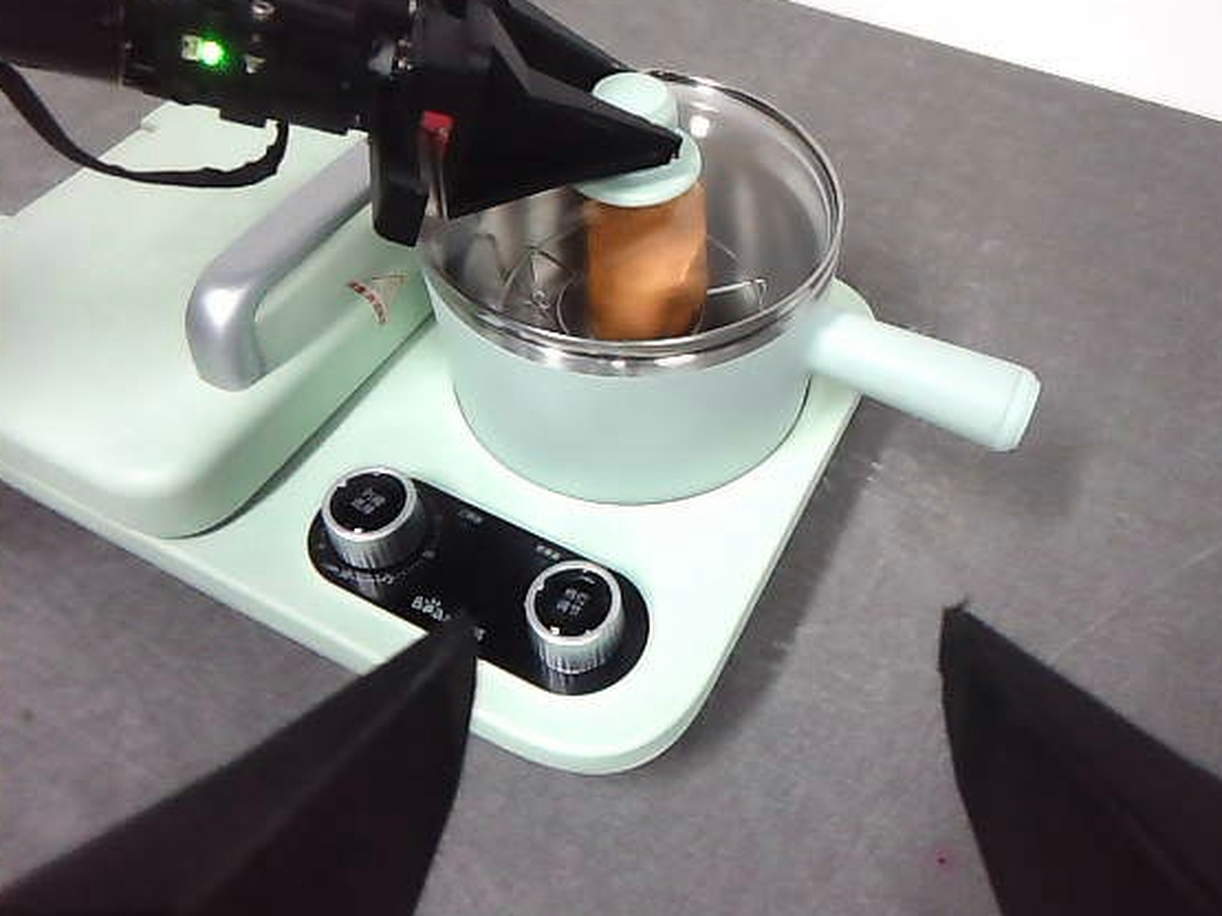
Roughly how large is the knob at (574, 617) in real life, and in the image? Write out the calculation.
Actual size ~ 3.7 cm
Opposite edges: (565, 562), (584, 670)
Apparent size = sqrt((584 - 565)**2 + (670 - 562)**2) = 110 px
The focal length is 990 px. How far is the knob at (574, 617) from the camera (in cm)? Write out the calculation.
Depth = focal length * actual size / apparent size = 990 * 3.7 / 110 = 33.3 cm
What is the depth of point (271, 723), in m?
0.383
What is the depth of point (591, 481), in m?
0.377
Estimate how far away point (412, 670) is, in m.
0.104
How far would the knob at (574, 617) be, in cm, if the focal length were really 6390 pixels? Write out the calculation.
Depth = focal length * actual size / apparent size = 6390 * 3.7 / 110 = 214.9 cm
